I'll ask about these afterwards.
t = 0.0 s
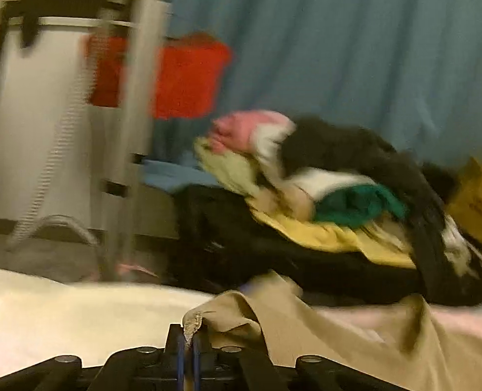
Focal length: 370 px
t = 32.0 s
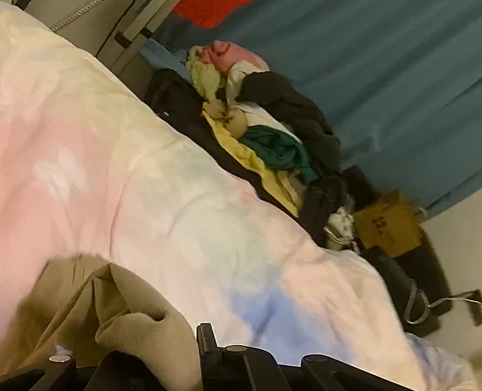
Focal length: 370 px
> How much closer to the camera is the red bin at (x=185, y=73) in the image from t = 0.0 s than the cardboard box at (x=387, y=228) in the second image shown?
86.1 cm
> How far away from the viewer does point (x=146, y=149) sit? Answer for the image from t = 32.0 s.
49.6 cm
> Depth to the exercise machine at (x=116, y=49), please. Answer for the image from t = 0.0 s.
68.1 cm
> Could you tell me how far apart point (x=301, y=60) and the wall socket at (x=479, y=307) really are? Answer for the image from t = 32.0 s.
140.4 cm
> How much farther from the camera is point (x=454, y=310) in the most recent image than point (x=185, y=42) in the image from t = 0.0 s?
78.6 cm
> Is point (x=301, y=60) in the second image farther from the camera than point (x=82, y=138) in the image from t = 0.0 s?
yes
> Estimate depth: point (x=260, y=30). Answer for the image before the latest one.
111.9 cm
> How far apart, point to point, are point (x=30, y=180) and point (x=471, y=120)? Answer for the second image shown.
195.4 cm
